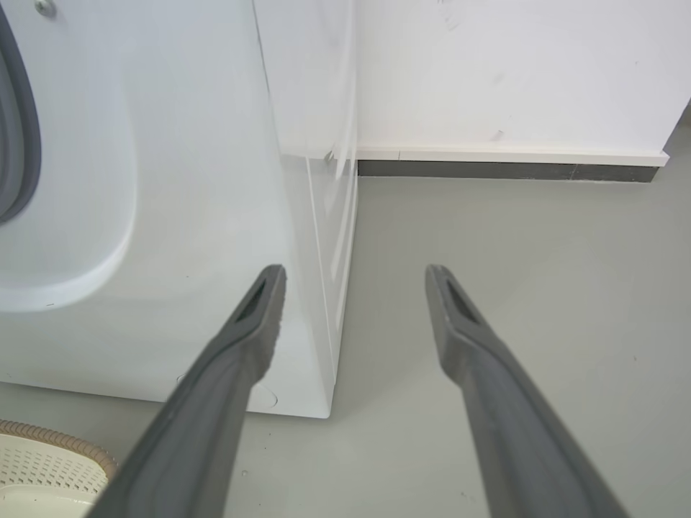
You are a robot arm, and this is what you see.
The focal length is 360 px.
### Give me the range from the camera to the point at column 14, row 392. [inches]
It's about 19.8 in away.

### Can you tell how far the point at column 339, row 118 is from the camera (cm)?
I'd estimate 40.3 cm.

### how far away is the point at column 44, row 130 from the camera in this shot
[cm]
The depth is 20.4 cm.

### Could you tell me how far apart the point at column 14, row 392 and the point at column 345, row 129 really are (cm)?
It's about 60.6 cm.

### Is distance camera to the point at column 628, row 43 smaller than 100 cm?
yes

